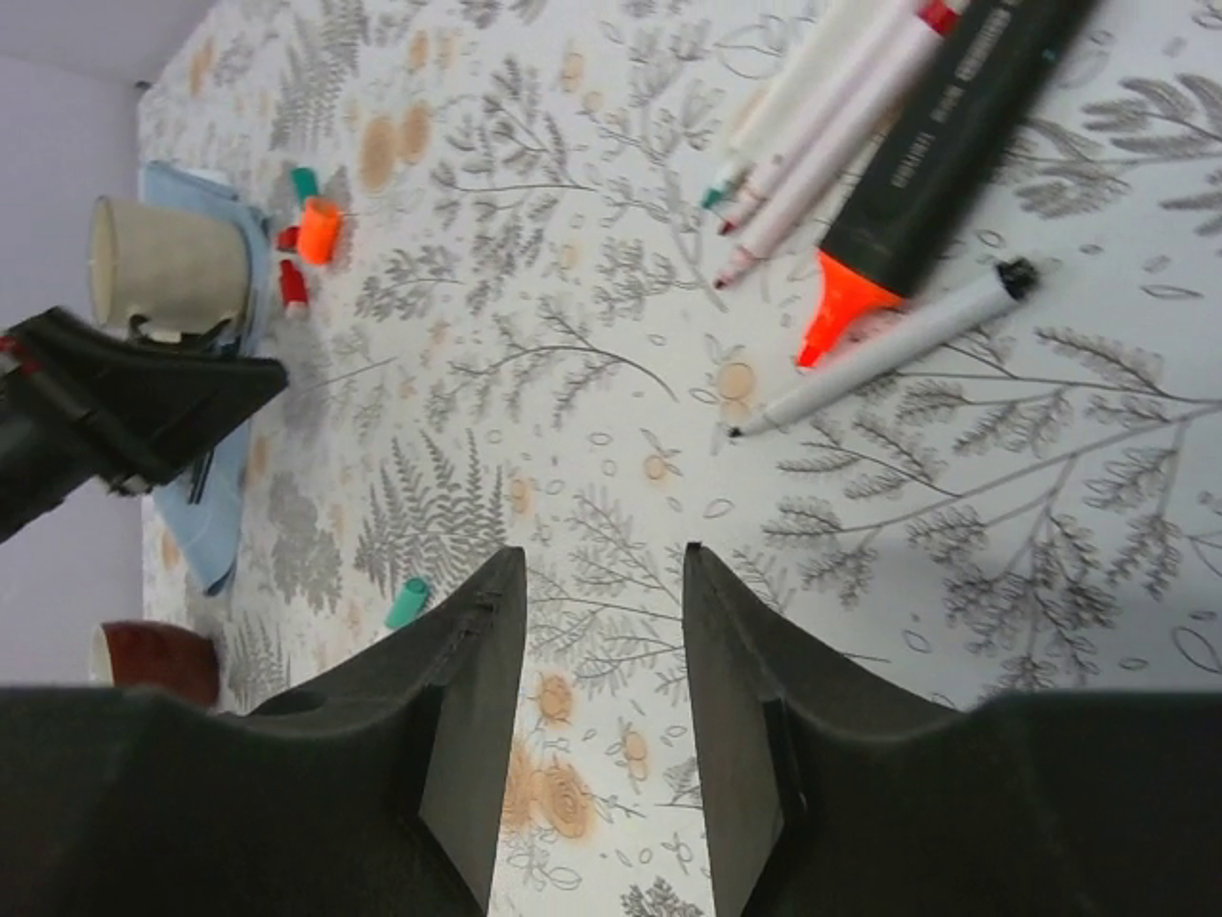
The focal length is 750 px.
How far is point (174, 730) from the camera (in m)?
0.036
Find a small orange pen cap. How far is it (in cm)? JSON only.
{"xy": [850, 295], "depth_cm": 17.9}
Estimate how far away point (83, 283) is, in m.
0.822
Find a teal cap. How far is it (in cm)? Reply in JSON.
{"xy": [413, 597], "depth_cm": 35.9}
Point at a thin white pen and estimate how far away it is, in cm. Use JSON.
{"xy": [913, 46], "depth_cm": 17.1}
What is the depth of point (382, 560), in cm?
39.7
